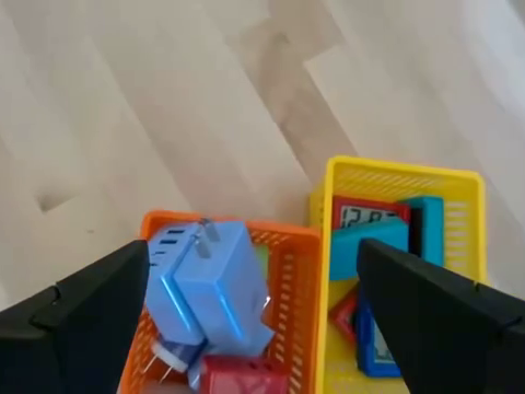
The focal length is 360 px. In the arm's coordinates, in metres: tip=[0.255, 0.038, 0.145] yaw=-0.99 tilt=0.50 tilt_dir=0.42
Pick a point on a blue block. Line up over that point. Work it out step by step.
Blue block: pixel (209, 287)
Spot straight below the gripper: (231, 251)
Gap right in the picture: about -0.012 m
Gap up in the picture: about -0.018 m
Picture right, in the arm's axes = (cos(yaw), sin(yaw)) = (cos(-0.99), sin(-0.99)) = (0.549, -0.836)
Picture up, in the arm's axes = (-sin(yaw), cos(yaw)) = (0.836, 0.549)
Move = gap right * picture right + gap up * picture up = -0.012 * (0.549, -0.836) + (-0.018) * (0.836, 0.549) = (-0.022, 0.000) m
Goal = tip + move = (0.255, 0.038) + (-0.022, 0.000) = (0.233, 0.038) m
Length of the move = sqrt((-0.022)^2 + 0.000^2) = 0.022 m
Lined up to begin with (within 0.02 m)? 0.022 >= 0.02, so no
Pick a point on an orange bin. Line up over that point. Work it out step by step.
Orange bin: pixel (296, 287)
Spot straight below the gripper: (231, 251)
Gap right in the picture: about 0.051 m
Gap up in the picture: about -0.025 m
Picture right, in the arm's axes = (cos(yaw), sin(yaw)) = (cos(-0.99), sin(-0.99)) = (0.549, -0.836)
Picture up, in the arm's axes = (-sin(yaw), cos(yaw)) = (0.836, 0.549)
Move = gap right * picture right + gap up * picture up = 0.051 * (0.549, -0.836) + (-0.025) * (0.836, 0.549) = (0.007, -0.056) m
Goal = tip + move = (0.255, 0.038) + (0.007, -0.056) = (0.262, -0.018) m
Length of the move = sqrt(0.007^2 + (-0.056)^2) = 0.056 m
Lined up to begin with (within 0.02 m)? 0.056 >= 0.02, so no
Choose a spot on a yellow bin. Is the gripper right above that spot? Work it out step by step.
Yellow bin: pixel (461, 223)
Spot straight below the gripper: (231, 251)
Gap right in the picture: about 0.167 m
Gap up in the picture: about 0.019 m
Picture right, in the arm's axes = (cos(yaw), sin(yaw)) = (cos(-0.99), sin(-0.99)) = (0.549, -0.836)
Picture up, in the arm's axes = (-sin(yaw), cos(yaw)) = (0.836, 0.549)
Move = gap right * picture right + gap up * picture up = 0.167 * (0.549, -0.836) + 0.019 * (0.836, 0.549) = (0.108, -0.129) m
Goal = tip + move = (0.255, 0.038) + (0.108, -0.129) = (0.363, -0.091) m
Length of the move = sqrt(0.108^2 + (-0.129)^2) = 0.168 m
Lined up (within 0.02 m)? 0.168 >= 0.02, so no
